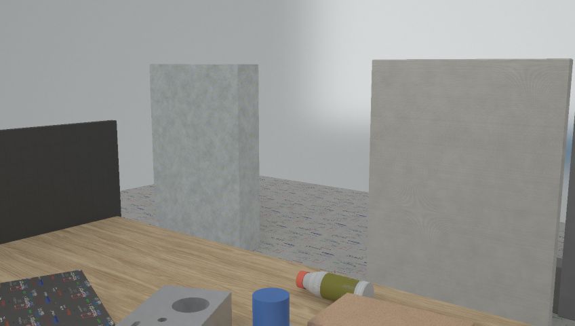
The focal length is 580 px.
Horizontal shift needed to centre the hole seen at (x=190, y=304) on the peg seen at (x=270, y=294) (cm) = 12
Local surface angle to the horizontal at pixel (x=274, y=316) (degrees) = 90
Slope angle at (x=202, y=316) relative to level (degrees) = 0
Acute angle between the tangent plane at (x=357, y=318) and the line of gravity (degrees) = 90
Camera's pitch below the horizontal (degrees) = 10
